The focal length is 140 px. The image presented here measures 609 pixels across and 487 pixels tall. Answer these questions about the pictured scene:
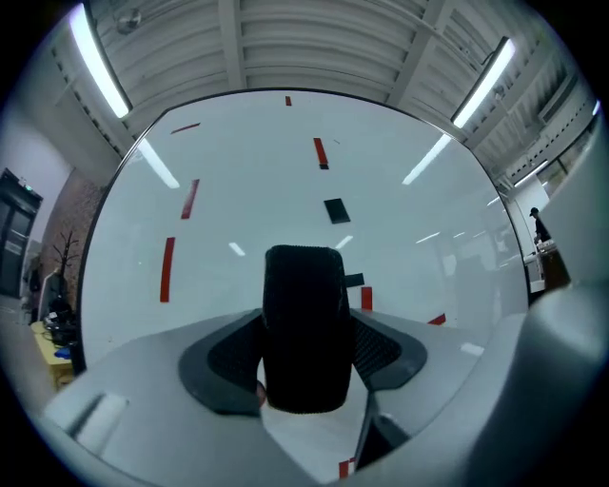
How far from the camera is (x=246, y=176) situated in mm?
145

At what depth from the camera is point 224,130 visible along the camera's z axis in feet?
0.57

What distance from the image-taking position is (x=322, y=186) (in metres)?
0.15

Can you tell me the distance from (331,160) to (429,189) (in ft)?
0.54

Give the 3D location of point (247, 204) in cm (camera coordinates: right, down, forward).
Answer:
(-5.6, -3.8, 13.3)

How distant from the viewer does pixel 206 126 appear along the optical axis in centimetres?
17.8

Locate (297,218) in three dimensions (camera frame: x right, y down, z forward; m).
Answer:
(-0.007, -0.023, 0.133)

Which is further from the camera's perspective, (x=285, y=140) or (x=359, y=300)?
(x=285, y=140)

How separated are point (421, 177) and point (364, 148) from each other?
0.10 meters

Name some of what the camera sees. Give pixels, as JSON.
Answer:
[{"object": "eraser", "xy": [305, 315]}]

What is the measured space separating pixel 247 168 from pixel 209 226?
79 millimetres

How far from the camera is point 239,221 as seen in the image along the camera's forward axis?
0.13 meters

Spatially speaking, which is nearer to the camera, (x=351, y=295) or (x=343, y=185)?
(x=351, y=295)

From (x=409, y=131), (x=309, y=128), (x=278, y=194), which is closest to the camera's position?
(x=278, y=194)

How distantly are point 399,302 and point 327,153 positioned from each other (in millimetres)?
193

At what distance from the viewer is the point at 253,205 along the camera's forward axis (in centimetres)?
13.3

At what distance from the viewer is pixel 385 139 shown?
0.21 metres

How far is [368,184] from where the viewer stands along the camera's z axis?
160 millimetres
